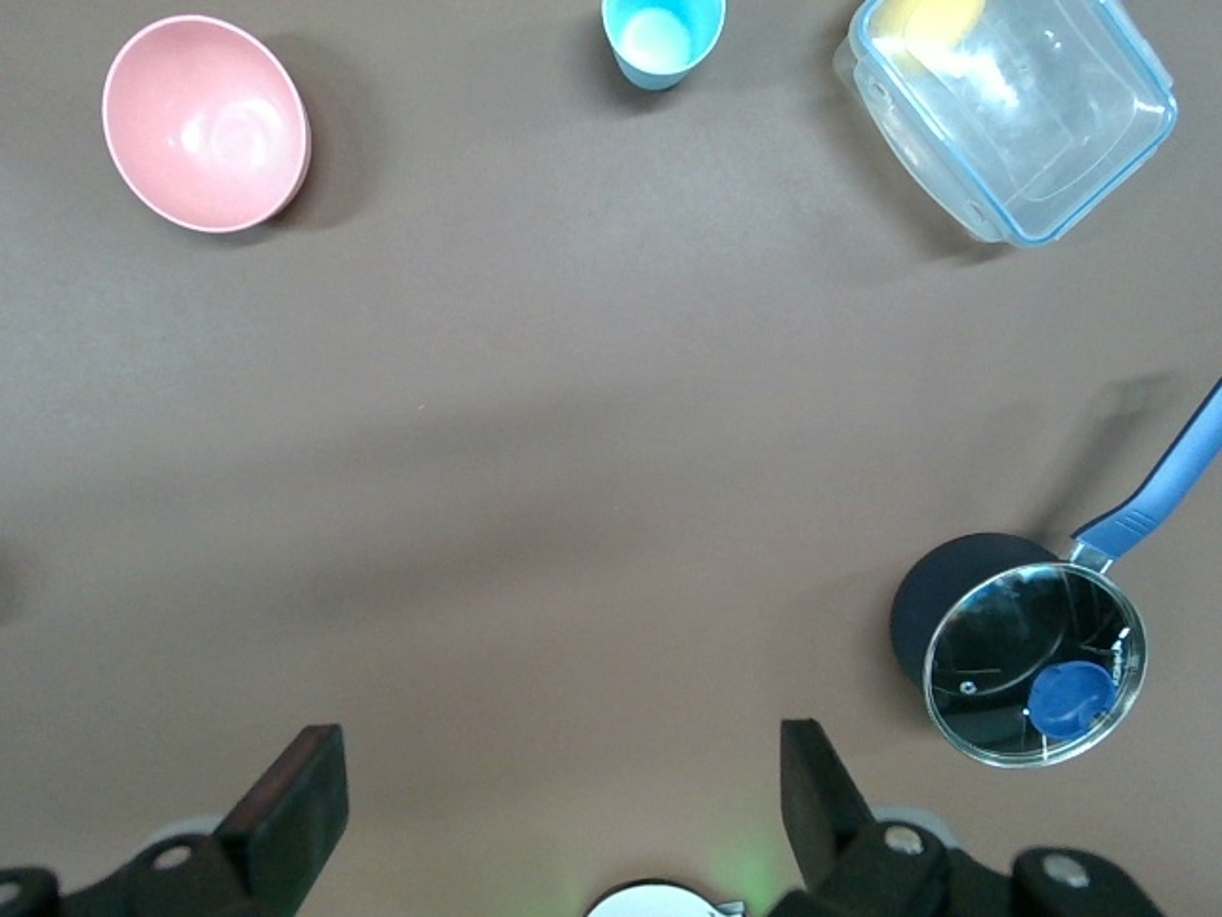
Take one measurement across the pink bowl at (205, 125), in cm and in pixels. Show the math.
Actual size ≈ 13.3 cm
Edges: (117, 167), (291, 80)
Size in the image = √((291 - 117)² + (167 - 80)²) = 195 px
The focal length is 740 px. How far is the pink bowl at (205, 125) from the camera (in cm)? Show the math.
Depth = focal length × actual size / size in the image = 740 × 13.3 / 195 = 50.5 cm
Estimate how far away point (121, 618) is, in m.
0.627
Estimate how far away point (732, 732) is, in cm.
66.2
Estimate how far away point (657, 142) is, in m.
0.547
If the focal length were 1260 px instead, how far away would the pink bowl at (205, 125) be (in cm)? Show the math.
Depth = focal length × actual size / size in the image = 1260 × 13.3 / 195 = 85.9 cm
